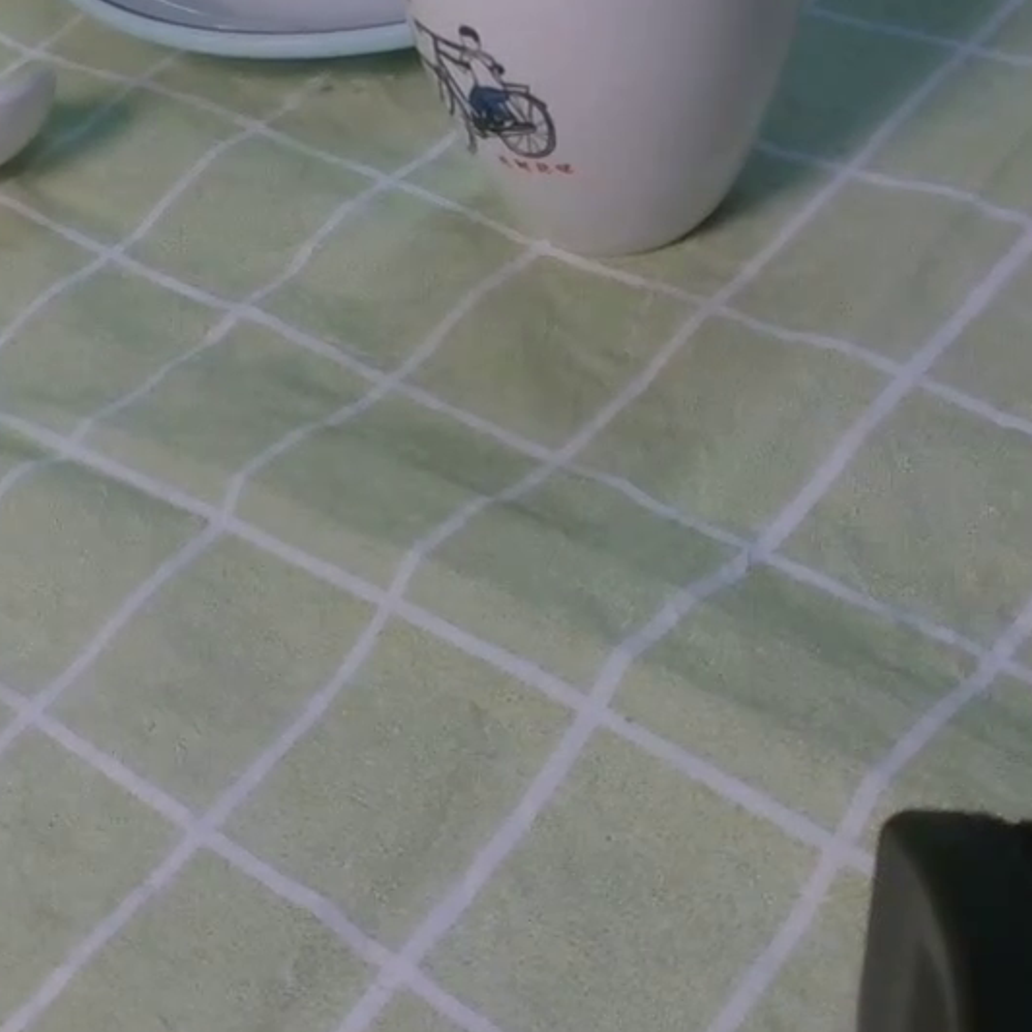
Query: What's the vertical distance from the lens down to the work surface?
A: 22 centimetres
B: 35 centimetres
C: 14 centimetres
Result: A
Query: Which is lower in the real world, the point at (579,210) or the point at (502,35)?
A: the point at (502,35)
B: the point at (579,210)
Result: B
